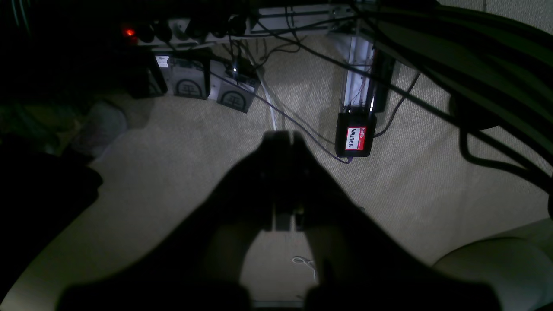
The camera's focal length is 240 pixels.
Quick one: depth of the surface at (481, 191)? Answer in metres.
Approximately 0.524 metres.
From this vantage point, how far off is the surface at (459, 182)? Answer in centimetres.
Approximately 51.5 centimetres.
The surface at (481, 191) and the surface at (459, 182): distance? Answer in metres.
Approximately 0.060 metres.
